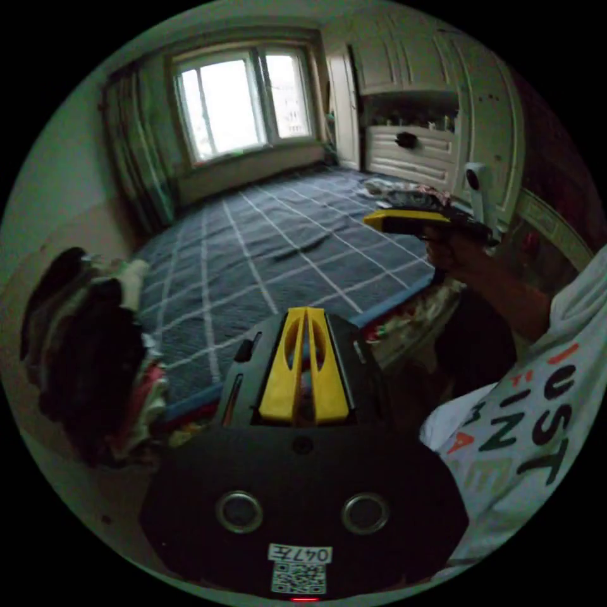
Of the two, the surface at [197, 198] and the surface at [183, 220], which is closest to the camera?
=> the surface at [183, 220]
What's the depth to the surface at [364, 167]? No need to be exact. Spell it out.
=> two hundred thirty-four centimetres
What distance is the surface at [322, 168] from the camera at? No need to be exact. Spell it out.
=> two hundred seventy-seven centimetres
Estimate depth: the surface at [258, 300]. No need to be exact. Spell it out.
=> eighty centimetres
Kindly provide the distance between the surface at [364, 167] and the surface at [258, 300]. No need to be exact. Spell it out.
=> three hundred four centimetres
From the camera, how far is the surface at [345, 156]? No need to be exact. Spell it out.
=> two hundred forty-seven centimetres
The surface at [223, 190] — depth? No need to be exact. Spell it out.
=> two hundred fifty-one centimetres
